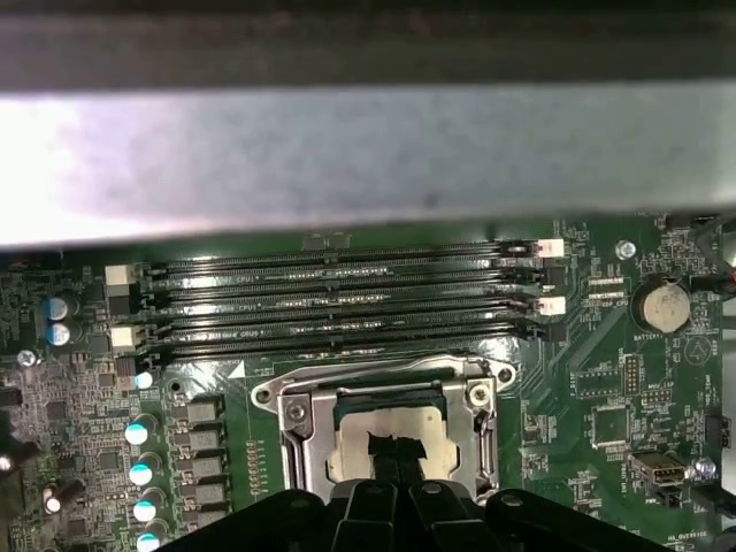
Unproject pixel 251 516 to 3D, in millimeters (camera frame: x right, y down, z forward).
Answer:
(-26, 52, 101)

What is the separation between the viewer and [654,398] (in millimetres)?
191

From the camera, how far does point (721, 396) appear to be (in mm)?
194

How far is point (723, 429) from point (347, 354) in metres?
0.163

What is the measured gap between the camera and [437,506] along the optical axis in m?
0.107

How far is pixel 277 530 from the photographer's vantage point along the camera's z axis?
0.316ft

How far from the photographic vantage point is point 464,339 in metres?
0.179

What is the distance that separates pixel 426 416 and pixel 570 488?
0.245 feet

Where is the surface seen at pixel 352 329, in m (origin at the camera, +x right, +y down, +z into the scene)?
(-0.005, 0.018, 0.175)

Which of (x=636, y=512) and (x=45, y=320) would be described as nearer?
(x=45, y=320)

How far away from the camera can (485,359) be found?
18.1 cm

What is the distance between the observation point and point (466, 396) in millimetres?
176

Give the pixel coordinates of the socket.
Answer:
[386, 432]

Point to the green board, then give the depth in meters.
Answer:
[598,380], 0.188 meters

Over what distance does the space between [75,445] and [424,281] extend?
5.74 inches

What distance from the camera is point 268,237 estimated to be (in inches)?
6.66

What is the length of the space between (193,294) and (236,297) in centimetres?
1.5

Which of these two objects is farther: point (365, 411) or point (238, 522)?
point (365, 411)

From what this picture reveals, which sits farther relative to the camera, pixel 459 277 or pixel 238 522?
pixel 459 277
